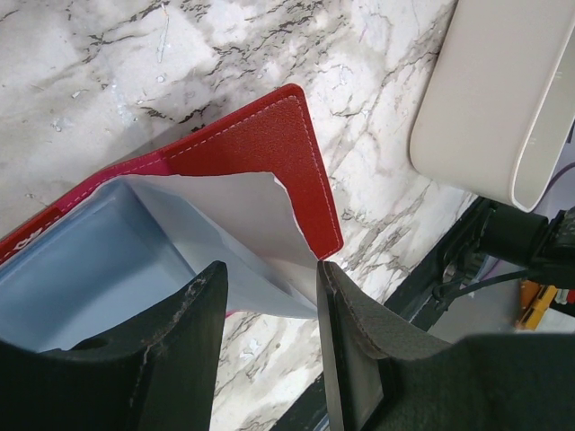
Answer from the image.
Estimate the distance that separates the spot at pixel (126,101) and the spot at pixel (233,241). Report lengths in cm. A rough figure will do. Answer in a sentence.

I'd say 7 cm.

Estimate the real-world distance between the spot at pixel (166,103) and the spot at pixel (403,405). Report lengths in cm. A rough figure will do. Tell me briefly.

Estimated: 14 cm.

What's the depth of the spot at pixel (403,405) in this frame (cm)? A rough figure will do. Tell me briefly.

Around 5 cm.

